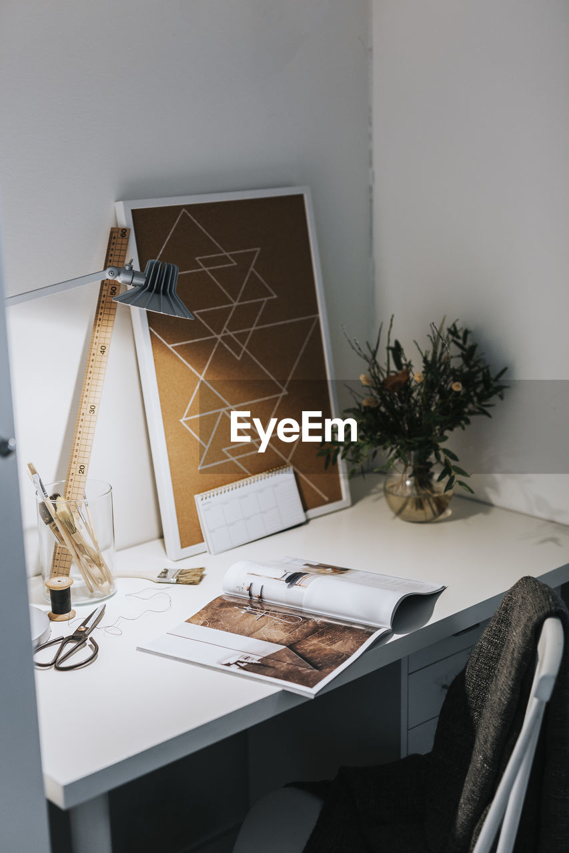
The glass jar at 78,540 is approximately 0.4 ft in width.
Relative to the camera, the desk lamp at 139,294 sits at a depth of 5.9 ft.
The longest visible dimension of the open magazine at 289,621 is 1.5 ft.
